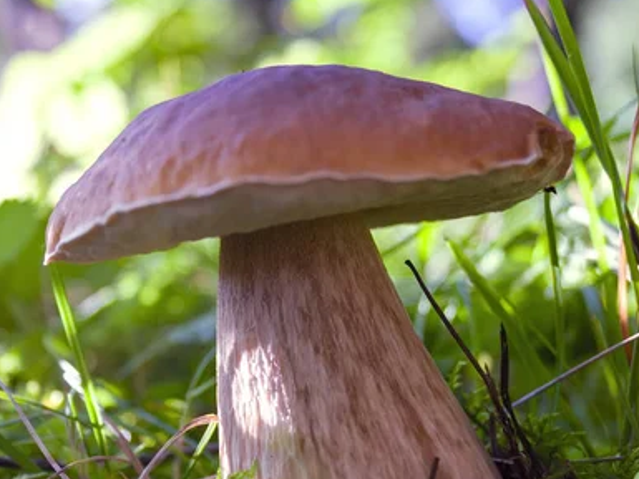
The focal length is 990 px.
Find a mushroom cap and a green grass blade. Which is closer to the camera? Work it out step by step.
Mushroom cap: pixel (306, 159), depth: about 19.4 cm
Green grass blade: pixel (78, 360), depth: about 26.6 cm
Depths: 19.4 < 26.6
Closer: mushroom cap
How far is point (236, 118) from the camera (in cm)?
20.3
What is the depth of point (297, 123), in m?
0.199
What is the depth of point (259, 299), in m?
0.246
